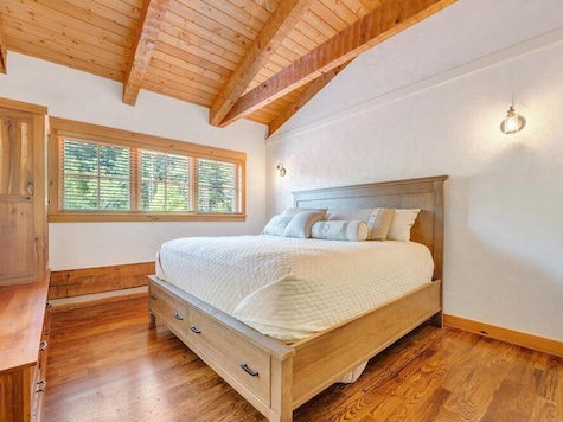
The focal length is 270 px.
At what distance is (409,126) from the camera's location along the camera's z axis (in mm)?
2987

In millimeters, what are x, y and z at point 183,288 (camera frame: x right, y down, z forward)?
(-760, 601, 2061)

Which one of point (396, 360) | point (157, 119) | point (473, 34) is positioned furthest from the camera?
point (157, 119)

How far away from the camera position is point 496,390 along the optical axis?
1.64 meters

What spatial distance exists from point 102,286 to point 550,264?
4.32 metres

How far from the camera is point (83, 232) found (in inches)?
122

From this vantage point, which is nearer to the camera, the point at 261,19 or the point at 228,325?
the point at 228,325

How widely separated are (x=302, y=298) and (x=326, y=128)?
3.04 meters

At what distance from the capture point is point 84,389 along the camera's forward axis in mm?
1572

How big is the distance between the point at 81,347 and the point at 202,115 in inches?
127

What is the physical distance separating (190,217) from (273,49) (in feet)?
7.90

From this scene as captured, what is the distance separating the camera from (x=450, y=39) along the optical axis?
2.76 metres

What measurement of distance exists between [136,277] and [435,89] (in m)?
4.02

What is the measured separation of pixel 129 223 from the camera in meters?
3.43

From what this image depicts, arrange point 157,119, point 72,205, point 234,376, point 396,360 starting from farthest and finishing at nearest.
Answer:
point 157,119
point 72,205
point 396,360
point 234,376

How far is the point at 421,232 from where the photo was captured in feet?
9.21

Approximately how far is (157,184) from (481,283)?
381 centimetres

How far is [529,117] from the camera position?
7.37 feet

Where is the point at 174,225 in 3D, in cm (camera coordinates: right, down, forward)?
(-151, 22, 382)

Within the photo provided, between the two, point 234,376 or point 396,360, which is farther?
point 396,360

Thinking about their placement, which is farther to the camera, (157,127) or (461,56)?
(157,127)

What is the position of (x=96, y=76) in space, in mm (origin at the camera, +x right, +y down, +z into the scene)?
(-2185, -1573, 3230)

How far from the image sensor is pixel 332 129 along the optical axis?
380 cm
